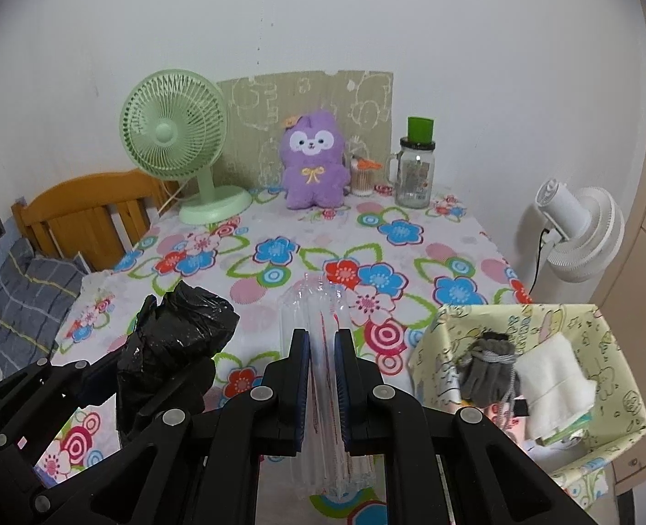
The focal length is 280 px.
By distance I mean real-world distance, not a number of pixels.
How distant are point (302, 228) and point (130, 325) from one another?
33.4 centimetres

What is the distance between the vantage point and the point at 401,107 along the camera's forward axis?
56.6cm

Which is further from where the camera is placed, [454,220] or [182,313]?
[454,220]

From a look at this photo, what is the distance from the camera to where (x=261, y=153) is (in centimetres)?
64.2

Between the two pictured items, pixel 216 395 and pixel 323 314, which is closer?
pixel 323 314

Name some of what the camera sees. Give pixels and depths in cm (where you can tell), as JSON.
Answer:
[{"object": "green desk fan", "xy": [176, 137], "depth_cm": 39.8}, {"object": "grey knotted cloth", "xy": [490, 370], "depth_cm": 18.0}, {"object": "yellow patterned fabric bin", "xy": [616, 365]}, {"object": "clear folded plastic packet", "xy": [320, 315]}, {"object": "cotton-swab cup", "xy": [362, 178], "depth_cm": 59.2}, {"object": "green lid", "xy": [420, 130], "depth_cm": 47.3}]

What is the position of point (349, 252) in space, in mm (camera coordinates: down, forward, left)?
(-15, 439, -41)

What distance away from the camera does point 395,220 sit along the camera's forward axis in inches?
20.45

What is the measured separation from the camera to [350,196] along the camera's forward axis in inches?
24.41

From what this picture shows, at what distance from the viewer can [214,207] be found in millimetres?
559

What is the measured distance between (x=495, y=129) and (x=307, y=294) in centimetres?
71.5

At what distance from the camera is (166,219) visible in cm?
58.1

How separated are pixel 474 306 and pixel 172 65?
76.6 centimetres

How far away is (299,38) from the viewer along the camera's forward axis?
18.71 inches

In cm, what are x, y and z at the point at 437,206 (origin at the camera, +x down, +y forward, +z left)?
(-12.2, 57.1, -24.9)

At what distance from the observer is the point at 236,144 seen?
2.063 feet

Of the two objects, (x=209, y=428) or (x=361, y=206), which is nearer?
(x=209, y=428)

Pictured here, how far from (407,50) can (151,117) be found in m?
0.544
